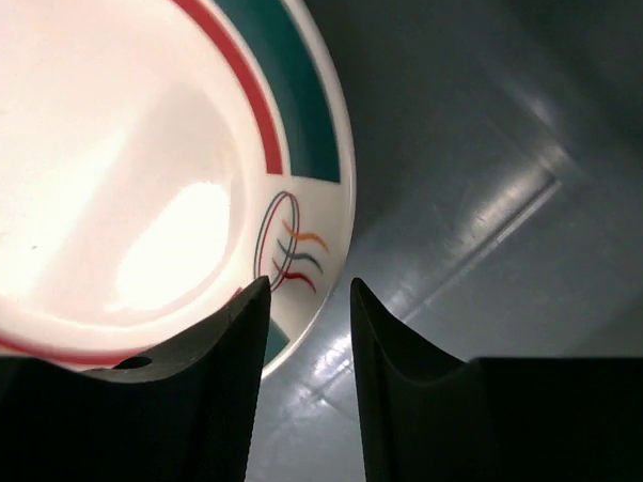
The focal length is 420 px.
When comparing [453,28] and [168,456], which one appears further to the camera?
[453,28]

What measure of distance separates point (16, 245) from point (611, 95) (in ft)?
0.743

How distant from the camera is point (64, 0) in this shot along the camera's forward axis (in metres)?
0.131

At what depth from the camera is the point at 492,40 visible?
0.132 meters

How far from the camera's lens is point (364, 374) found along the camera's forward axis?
0.100 metres

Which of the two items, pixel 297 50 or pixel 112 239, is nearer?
pixel 297 50

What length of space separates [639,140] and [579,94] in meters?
0.029

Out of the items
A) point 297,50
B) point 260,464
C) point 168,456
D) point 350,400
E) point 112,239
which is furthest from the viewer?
point 260,464

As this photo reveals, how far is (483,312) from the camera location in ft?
0.576

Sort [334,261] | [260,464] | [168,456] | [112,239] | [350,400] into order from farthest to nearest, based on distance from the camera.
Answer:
[260,464], [350,400], [112,239], [334,261], [168,456]

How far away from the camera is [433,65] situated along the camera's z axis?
136 millimetres

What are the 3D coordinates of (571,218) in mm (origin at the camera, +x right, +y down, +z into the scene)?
(95, -9, 157)

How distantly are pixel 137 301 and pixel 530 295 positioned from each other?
162mm

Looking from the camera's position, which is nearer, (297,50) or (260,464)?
(297,50)

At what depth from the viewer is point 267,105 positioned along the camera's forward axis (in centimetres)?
13.1

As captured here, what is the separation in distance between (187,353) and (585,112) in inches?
5.74

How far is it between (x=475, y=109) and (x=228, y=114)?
8.5cm

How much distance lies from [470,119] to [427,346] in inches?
3.53

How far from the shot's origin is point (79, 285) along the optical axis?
17.2 cm

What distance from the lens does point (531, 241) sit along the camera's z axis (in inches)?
6.35

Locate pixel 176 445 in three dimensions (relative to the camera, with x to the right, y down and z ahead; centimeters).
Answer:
(-2.2, 3.0, 6.3)

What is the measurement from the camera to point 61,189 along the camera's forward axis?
157 mm

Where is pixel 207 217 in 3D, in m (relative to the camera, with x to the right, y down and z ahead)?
(-0.043, -0.009, 0.159)
